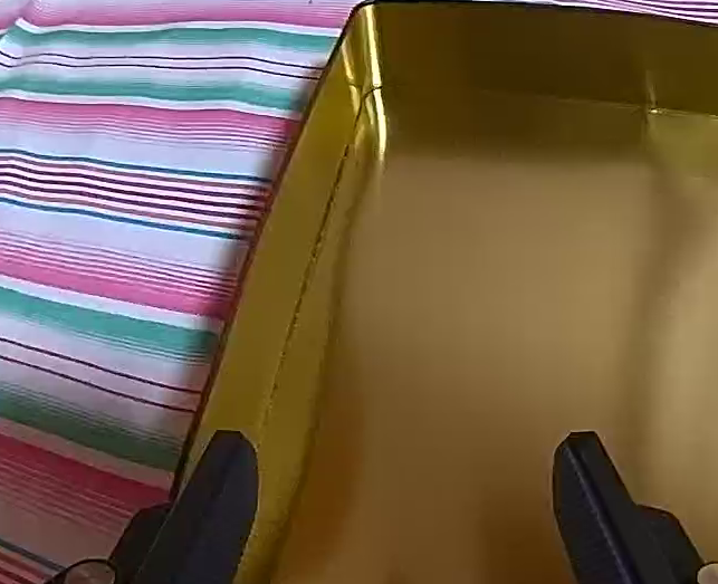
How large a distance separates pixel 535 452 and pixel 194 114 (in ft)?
0.740

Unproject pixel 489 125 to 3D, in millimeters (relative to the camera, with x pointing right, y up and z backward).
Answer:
(59, 75, -298)

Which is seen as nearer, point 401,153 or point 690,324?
point 690,324

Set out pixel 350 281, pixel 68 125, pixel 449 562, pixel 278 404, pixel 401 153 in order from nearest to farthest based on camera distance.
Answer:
1. pixel 449 562
2. pixel 278 404
3. pixel 350 281
4. pixel 401 153
5. pixel 68 125

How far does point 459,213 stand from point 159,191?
0.442 ft

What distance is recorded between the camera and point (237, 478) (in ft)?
0.349

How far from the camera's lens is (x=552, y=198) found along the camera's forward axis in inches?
10.78

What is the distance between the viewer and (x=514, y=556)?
0.659 feet

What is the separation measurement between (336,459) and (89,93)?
9.66 inches

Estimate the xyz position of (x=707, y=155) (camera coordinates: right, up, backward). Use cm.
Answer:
(15.7, 6.1, -27.7)

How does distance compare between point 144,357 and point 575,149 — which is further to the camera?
point 575,149

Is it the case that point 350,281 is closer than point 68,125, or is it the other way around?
point 350,281

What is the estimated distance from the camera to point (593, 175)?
27.8 cm

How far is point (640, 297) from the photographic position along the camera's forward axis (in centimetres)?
24.5

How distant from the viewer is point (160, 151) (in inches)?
12.36

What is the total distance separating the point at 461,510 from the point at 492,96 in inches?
7.51

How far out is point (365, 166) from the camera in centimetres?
29.1

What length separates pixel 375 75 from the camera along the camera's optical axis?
0.308m

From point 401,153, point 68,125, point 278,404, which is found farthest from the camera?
point 68,125

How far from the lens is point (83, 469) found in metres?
0.230

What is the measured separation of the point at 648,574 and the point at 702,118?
0.902 ft

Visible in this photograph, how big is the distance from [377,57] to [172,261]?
0.130 m

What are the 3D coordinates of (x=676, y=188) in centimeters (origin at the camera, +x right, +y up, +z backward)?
(13.6, 4.4, -26.9)
